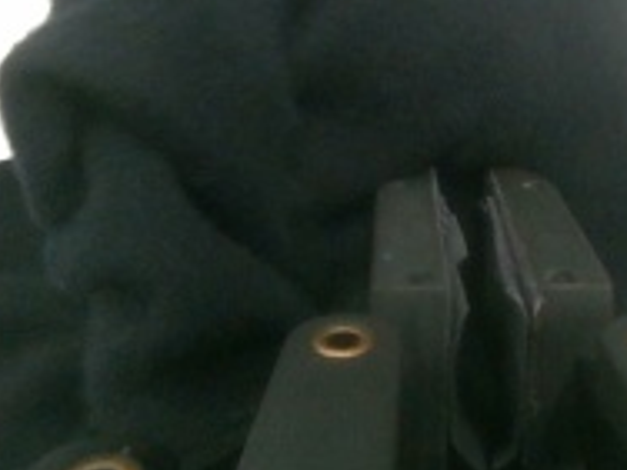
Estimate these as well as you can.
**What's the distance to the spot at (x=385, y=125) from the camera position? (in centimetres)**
11.3 centimetres.

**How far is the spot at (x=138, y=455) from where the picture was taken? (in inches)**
Around 2.6 inches.

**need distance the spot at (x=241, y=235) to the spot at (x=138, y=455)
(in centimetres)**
Just about 4.5 centimetres.

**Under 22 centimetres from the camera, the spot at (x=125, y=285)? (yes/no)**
Yes.

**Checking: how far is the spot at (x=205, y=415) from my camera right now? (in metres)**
0.095 metres or so.

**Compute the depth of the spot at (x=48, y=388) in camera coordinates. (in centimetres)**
10.9 centimetres from the camera.

